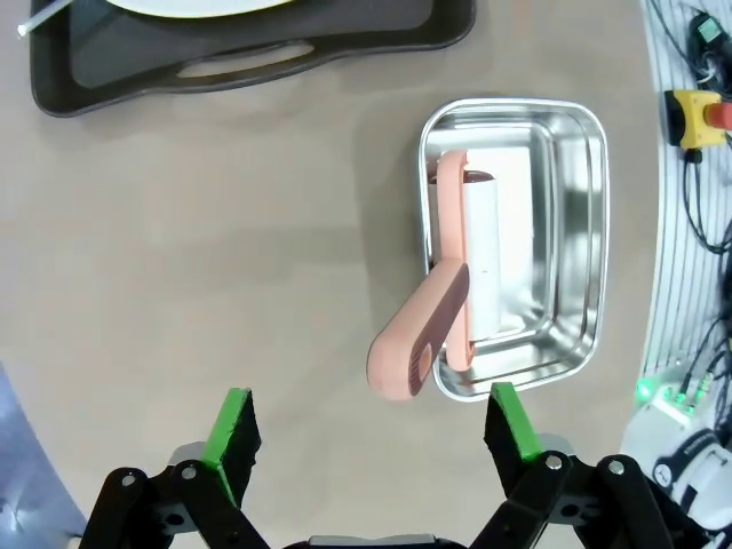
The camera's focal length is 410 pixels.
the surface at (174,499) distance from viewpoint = 8.5 centimeters
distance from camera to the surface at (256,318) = 28.1 centimeters
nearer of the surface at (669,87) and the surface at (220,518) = The surface at (220,518)
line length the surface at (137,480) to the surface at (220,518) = 2.6 centimeters
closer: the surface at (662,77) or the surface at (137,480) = The surface at (137,480)
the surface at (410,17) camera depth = 23.3 centimeters
